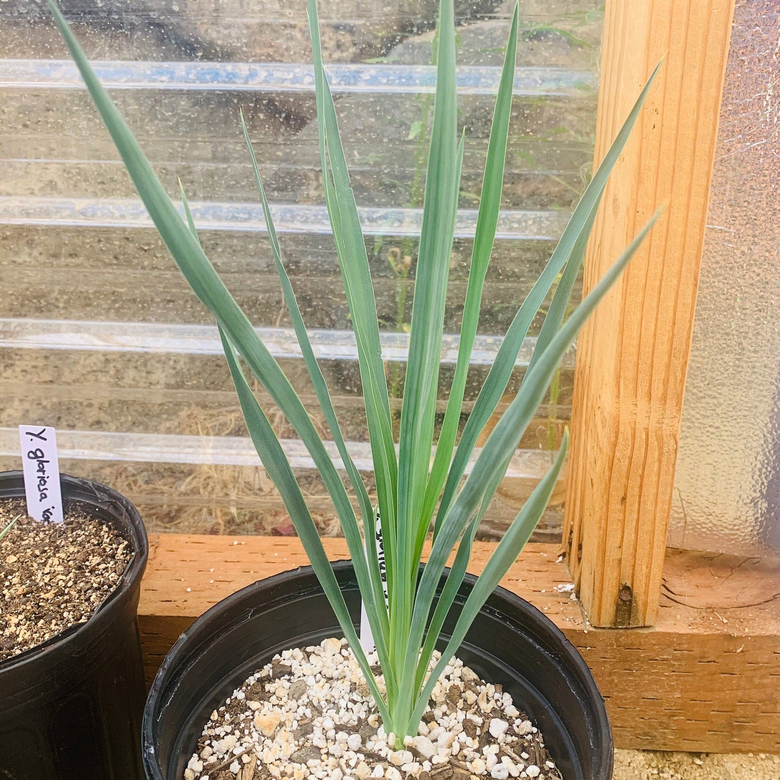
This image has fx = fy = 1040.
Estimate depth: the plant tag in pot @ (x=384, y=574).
16.9 inches.
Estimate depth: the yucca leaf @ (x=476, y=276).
13.2 inches.
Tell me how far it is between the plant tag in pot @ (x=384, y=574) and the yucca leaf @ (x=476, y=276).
5.9 inches.
